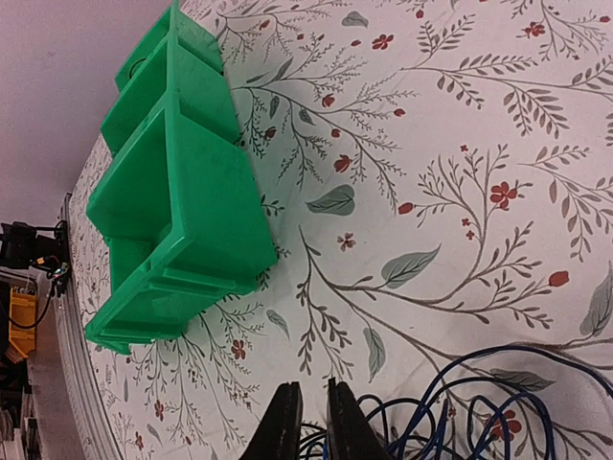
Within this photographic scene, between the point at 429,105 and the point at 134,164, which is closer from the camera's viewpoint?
the point at 429,105

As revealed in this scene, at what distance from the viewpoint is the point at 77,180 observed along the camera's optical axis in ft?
2.246

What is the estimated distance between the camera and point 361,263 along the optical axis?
171 mm

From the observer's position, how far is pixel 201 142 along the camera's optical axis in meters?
0.198

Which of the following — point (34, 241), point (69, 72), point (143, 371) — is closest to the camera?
point (143, 371)

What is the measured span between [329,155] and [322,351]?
0.118 meters

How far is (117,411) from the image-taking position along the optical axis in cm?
28.2

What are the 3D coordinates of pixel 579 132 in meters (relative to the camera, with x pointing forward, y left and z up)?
(0.116, -0.133, 0.047)

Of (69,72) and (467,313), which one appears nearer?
(467,313)

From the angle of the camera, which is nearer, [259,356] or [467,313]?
[467,313]

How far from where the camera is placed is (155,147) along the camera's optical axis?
8.42 inches

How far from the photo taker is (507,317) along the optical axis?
121 millimetres

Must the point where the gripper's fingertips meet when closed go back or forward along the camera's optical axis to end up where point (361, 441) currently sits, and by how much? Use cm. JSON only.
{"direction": "back", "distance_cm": 3.2}

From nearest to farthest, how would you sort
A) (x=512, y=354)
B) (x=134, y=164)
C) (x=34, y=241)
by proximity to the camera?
1. (x=512, y=354)
2. (x=134, y=164)
3. (x=34, y=241)

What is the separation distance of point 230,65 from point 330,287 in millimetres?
273

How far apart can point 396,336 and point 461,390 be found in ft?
0.136

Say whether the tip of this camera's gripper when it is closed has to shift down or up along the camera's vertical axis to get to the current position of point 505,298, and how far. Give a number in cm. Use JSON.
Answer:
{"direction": "up", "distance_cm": 2.1}

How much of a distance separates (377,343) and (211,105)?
0.207m

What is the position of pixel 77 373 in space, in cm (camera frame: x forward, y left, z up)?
(37.6, 35.0, -22.0)

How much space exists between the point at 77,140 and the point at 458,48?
31.70 inches

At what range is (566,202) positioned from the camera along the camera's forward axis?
4.56 inches

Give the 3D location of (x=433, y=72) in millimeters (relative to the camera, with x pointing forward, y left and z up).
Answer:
(175, -77, 95)

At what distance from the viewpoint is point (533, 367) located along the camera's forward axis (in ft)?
0.351

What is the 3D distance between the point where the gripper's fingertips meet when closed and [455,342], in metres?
0.075

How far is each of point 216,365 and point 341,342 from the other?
0.334 feet

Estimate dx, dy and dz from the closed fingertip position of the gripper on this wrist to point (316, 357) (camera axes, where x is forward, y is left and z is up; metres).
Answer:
(0.076, -0.004, -0.019)

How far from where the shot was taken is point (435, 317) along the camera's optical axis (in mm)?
140
